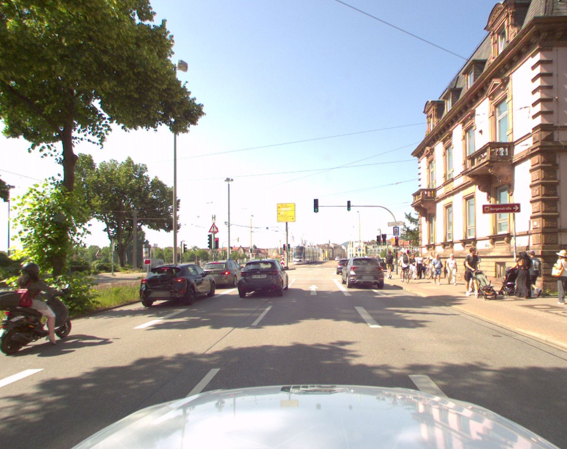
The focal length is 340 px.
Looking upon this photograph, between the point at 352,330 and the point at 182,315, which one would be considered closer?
the point at 352,330

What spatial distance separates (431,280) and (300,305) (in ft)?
41.3

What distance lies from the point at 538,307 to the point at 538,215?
17.3 feet

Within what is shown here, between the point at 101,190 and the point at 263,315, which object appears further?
the point at 101,190

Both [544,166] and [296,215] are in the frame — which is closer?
[544,166]

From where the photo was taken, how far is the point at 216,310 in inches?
396

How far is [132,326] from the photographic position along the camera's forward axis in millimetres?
8165

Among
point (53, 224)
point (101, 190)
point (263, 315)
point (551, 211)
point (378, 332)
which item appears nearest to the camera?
point (378, 332)

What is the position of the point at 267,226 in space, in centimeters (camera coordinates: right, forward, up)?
(-208, 4592, -46)

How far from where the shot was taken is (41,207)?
11014 millimetres

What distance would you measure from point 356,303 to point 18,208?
1047cm

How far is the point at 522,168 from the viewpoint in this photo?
14.0 metres

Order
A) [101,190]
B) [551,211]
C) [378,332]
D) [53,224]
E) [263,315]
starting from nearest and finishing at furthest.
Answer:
[378,332] < [263,315] < [53,224] < [551,211] < [101,190]

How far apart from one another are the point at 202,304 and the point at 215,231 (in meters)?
14.6

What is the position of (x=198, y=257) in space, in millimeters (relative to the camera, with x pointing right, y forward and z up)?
(-8172, 33203, -3215)

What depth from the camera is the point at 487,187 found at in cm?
1638

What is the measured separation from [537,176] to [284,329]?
12.2m

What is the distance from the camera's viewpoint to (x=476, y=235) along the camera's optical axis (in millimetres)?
17789

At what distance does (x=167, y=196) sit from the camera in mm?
43835

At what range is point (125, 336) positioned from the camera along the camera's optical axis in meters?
7.02

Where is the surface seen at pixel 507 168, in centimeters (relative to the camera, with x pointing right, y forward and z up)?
(988, 1466, 243)

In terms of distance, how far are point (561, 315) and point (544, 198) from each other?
6.53 metres

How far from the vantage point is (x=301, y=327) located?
717 cm
